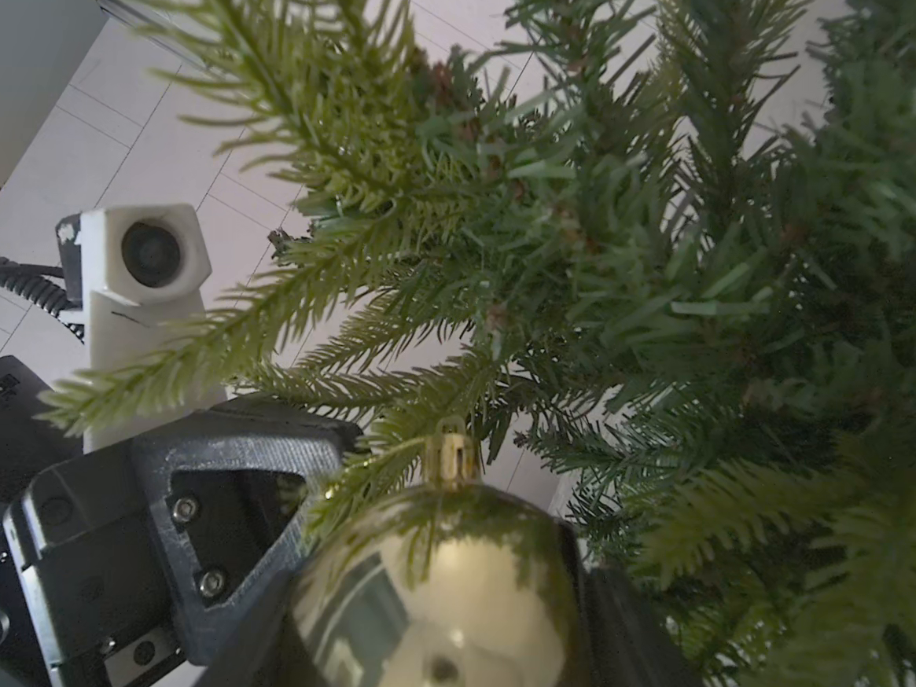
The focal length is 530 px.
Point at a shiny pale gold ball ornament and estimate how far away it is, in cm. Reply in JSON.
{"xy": [435, 620], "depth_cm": 7.0}
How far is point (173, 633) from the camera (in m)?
0.178
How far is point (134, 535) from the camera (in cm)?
17.3
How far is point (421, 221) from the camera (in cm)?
11.9
